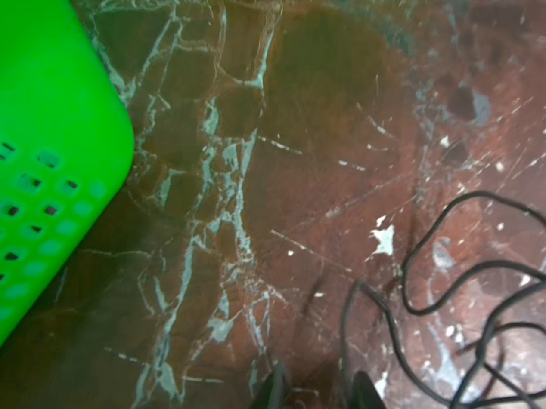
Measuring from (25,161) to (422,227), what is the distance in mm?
124

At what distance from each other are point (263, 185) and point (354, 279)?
0.172ft

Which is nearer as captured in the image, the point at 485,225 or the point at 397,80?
the point at 485,225

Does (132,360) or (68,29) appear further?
(132,360)

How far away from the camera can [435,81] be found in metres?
0.131

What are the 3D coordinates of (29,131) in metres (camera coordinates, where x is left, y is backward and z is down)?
(0.056, -0.079, -0.016)

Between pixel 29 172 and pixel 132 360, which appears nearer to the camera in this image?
pixel 29 172

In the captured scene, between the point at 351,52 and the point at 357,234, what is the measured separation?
8.8 cm

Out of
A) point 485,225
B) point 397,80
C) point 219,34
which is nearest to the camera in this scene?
point 485,225

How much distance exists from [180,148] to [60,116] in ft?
0.175

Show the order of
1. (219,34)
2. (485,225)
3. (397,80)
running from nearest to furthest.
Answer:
(485,225) → (397,80) → (219,34)

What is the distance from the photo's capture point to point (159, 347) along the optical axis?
10.9cm

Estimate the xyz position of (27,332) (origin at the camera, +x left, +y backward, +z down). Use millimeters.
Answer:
(88, -118, 44)

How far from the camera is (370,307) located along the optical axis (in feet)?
0.333

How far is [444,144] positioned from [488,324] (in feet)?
0.234

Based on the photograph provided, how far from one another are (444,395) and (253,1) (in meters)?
0.190

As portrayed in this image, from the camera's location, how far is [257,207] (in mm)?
122

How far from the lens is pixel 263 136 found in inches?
5.26

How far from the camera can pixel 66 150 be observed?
3.60 inches

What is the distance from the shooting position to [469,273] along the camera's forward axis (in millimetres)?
100

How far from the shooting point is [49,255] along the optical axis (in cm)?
10.5

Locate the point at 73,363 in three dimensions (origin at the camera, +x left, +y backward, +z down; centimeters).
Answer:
(6.9, -11.2, 5.3)

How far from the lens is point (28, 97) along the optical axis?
0.076 meters
